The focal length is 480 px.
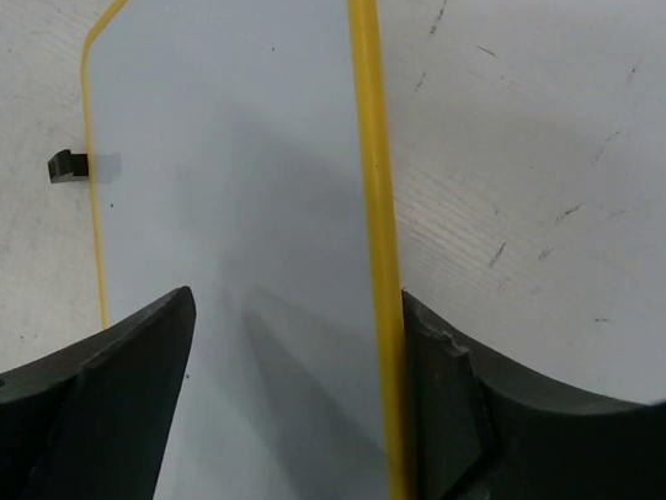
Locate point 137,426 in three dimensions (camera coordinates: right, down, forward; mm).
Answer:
(-42, 38, 102)

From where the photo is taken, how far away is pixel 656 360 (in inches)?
10.40

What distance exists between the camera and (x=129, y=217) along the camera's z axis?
8.86 inches

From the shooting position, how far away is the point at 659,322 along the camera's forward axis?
0.864ft

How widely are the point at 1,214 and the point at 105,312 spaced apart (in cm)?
10.9

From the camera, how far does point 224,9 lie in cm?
16.0

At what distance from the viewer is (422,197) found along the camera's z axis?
272mm

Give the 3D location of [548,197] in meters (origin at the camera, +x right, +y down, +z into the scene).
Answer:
(0.117, -0.028, 0.266)

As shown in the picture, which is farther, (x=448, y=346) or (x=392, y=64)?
(x=392, y=64)

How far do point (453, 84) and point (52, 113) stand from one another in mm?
242

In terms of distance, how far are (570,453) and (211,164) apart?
0.148 m

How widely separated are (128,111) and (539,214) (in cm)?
21.8

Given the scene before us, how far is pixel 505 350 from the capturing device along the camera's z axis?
0.271m

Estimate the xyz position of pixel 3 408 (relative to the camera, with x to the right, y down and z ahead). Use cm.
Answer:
(-4.2, 2.0, 5.9)

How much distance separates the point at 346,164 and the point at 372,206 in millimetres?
14

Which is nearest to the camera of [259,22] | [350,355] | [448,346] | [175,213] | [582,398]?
[582,398]

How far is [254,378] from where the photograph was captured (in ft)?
0.519

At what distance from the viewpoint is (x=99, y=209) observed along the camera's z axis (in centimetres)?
25.7

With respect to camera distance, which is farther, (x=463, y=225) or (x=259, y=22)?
(x=463, y=225)

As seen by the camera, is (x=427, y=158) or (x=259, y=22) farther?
(x=427, y=158)

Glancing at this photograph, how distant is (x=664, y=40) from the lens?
259mm

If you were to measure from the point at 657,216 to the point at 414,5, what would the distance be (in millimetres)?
174

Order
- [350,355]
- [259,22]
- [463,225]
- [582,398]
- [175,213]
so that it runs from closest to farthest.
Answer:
[582,398] → [350,355] → [259,22] → [175,213] → [463,225]
